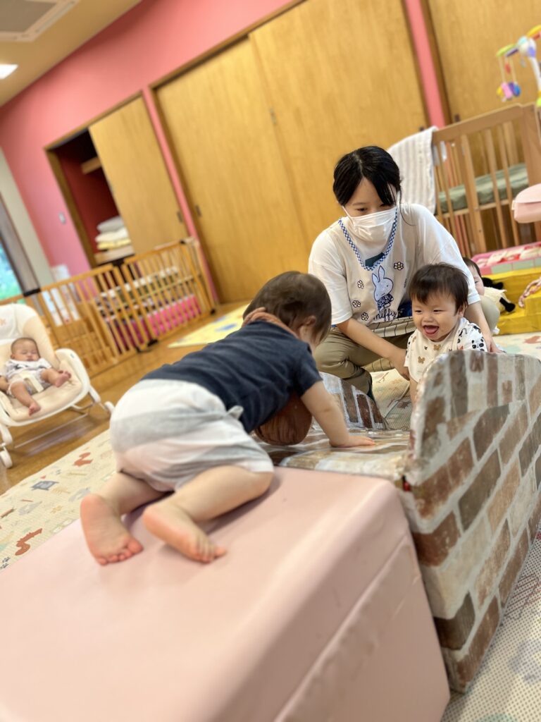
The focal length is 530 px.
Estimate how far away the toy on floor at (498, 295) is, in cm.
241.4
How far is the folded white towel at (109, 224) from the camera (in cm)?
624.2
